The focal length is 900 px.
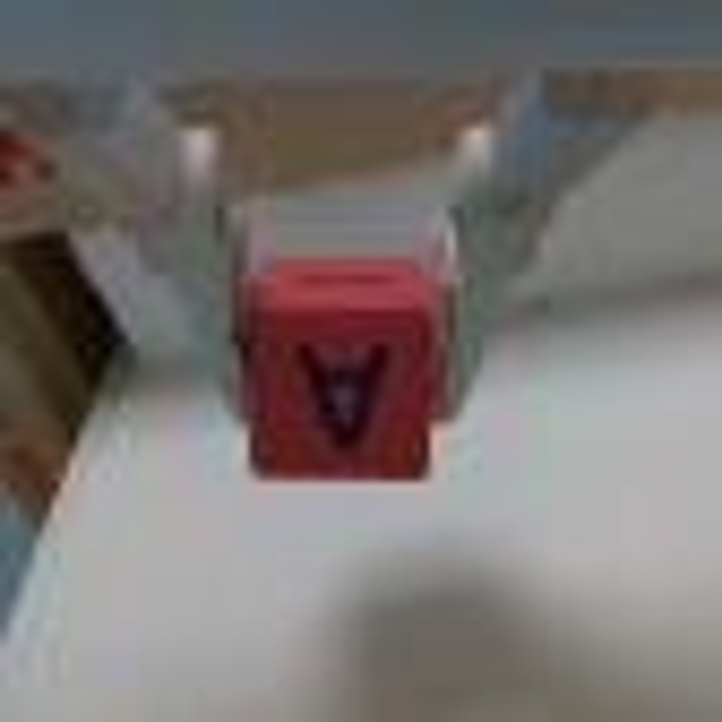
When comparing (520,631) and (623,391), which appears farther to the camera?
(623,391)

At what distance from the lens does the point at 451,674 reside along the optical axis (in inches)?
8.31

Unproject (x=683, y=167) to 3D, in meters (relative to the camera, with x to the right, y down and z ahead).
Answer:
(0.095, -0.059, 0.277)

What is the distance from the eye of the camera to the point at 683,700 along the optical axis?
0.20m

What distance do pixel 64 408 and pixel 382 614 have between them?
150 mm

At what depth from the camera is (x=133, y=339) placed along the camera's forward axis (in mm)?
318

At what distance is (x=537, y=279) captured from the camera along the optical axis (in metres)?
0.30

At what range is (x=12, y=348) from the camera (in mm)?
292

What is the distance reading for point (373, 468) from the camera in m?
0.21

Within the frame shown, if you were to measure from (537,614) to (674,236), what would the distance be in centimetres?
13.8

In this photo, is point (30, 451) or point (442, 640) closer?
point (442, 640)

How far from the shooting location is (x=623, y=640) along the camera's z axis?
209 millimetres

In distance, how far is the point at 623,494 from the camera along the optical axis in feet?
0.79

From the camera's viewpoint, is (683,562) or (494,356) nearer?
(683,562)

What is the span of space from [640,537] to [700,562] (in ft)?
0.05

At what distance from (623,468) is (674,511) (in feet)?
0.06

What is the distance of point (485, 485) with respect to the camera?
9.94 inches

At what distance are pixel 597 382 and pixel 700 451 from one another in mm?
39

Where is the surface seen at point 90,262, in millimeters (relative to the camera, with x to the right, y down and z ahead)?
(-91, -33, 295)

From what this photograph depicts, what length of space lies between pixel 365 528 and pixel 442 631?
40 millimetres

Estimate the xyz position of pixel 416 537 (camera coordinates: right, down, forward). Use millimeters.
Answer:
(13, 47, 244)
